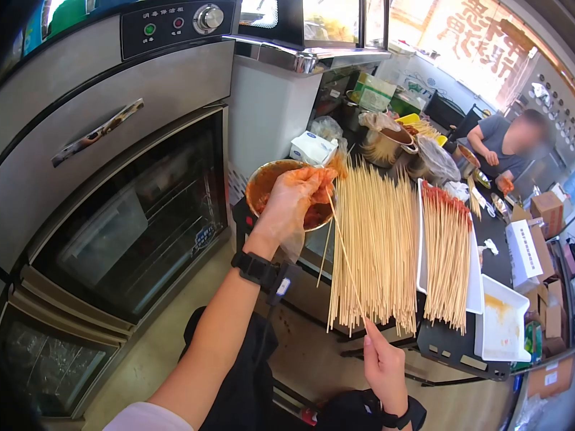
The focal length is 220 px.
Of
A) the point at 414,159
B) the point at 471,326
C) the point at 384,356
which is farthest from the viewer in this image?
the point at 414,159

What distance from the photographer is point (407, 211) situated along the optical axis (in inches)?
21.30

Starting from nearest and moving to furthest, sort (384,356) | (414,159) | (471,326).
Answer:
(384,356)
(471,326)
(414,159)

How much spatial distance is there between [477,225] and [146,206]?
1168 millimetres

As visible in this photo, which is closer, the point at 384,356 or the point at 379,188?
the point at 384,356

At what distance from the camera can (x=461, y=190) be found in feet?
2.023

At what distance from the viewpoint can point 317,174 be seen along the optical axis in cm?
32.6

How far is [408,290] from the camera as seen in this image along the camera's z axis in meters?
0.395

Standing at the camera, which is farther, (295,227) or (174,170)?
(174,170)

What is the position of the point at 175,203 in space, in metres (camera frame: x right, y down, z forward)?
(-0.452, -0.050, 0.806)

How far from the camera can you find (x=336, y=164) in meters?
0.595

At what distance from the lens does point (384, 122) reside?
0.561 meters

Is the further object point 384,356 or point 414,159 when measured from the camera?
point 414,159

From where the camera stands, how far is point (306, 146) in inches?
22.04

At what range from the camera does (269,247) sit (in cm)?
29.9

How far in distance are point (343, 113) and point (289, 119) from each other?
382 millimetres

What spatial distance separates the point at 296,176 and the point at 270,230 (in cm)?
9.5

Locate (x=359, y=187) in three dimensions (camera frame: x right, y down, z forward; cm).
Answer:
(19.2, -7.4, 57.0)

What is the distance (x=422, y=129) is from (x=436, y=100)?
4.558ft

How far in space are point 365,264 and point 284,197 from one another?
0.251 m

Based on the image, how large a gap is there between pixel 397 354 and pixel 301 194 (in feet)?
0.838

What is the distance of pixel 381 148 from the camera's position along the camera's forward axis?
63.3 centimetres

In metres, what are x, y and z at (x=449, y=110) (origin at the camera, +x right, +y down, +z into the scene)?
(1.683, -1.125, 1.669)
